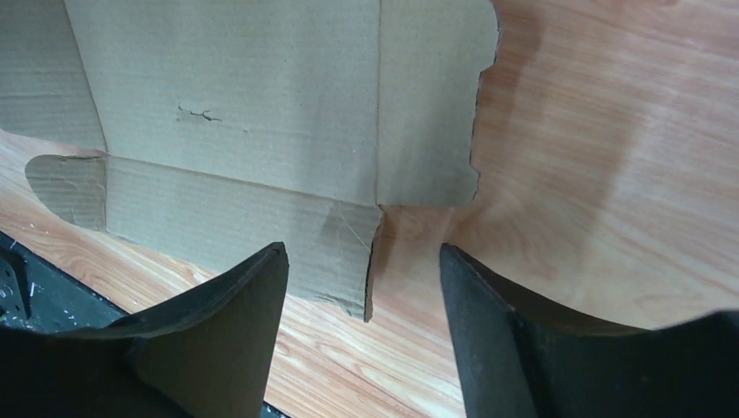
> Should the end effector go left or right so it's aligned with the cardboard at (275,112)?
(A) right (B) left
(B) left
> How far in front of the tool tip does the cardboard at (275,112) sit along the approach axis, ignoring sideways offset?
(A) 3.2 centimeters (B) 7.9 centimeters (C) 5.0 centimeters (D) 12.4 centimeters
(C) 5.0 centimeters
